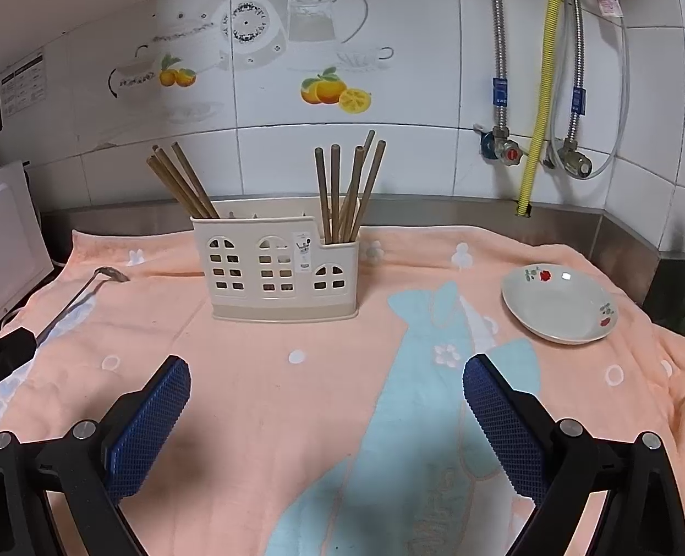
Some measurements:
line length the spot at (x=187, y=287) to the small white dish at (x=559, y=305) (millimeters): 560
the small white dish at (x=559, y=305) z-depth (millimeters): 423
3D dist the spot at (x=165, y=48) to the spot at (x=173, y=114) (millimeters): 113
